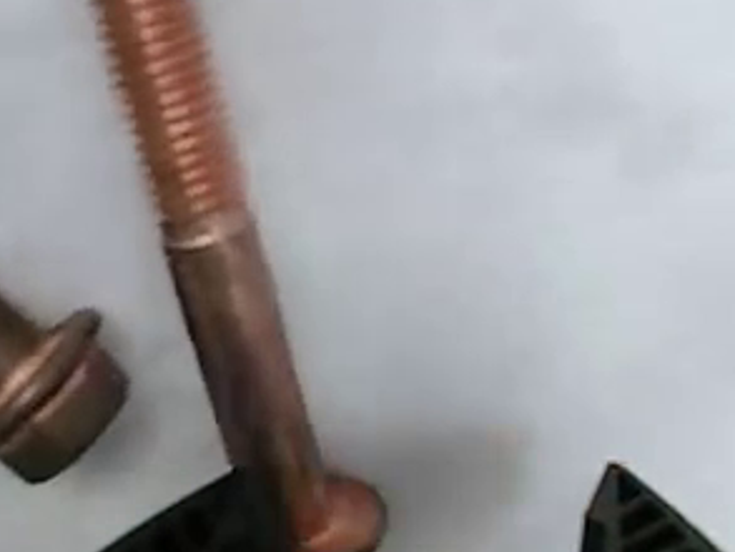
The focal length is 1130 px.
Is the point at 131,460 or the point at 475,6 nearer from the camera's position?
the point at 475,6

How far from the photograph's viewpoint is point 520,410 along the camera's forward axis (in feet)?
0.449

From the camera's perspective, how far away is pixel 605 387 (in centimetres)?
13.6

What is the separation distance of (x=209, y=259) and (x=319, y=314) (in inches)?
0.66

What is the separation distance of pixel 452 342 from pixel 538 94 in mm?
30

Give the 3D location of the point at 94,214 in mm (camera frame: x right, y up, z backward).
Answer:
(-31, 7, -127)

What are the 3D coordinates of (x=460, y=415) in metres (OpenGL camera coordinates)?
(0.011, -0.017, -0.137)

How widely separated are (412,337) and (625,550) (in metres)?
0.035

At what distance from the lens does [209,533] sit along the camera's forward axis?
0.392ft

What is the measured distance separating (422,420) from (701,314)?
0.035m

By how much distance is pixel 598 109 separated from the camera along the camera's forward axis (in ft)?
0.400

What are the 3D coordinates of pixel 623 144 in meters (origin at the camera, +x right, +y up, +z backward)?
(0.027, 0.014, -0.124)

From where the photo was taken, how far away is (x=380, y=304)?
0.131 metres

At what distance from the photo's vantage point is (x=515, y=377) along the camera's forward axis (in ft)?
0.443

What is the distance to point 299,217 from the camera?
0.127 m

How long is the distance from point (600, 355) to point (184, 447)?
0.052m

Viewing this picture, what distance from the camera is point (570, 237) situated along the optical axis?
0.128 m

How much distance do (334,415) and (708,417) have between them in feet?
0.148

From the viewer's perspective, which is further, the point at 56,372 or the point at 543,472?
the point at 543,472

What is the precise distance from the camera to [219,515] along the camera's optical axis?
12.1 cm
